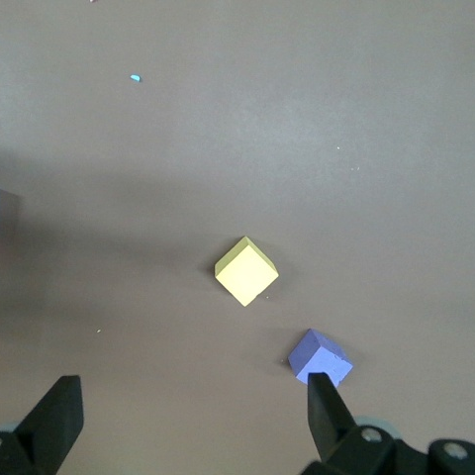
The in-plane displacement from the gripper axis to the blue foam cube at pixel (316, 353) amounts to 14.6 cm to the right and 14.0 cm down.
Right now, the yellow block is 34.1 cm from the gripper tips.
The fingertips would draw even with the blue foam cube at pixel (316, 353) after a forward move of 34.9 cm.
